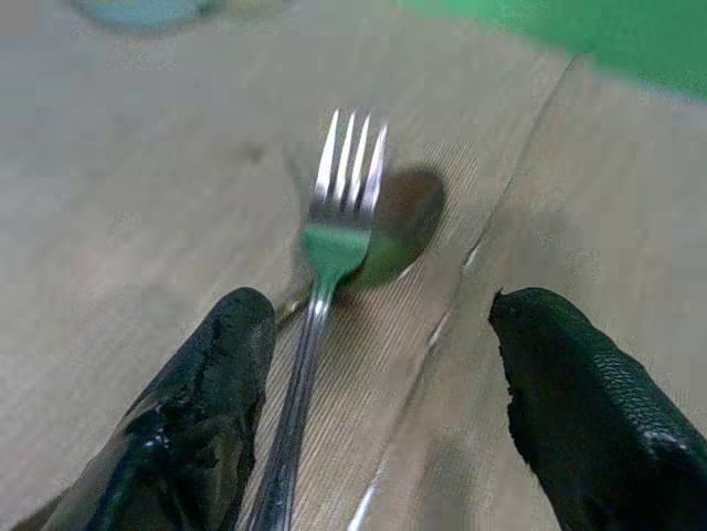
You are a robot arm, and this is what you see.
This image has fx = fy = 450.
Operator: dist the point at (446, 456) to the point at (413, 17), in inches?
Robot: 10.0 inches
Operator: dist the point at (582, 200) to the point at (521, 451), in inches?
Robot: 6.1 inches
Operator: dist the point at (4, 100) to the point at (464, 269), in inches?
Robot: 8.9 inches
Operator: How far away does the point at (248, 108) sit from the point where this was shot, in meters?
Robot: 0.220 meters
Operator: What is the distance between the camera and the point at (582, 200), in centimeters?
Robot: 20.7 centimeters
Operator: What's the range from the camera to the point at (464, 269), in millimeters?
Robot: 177 millimeters
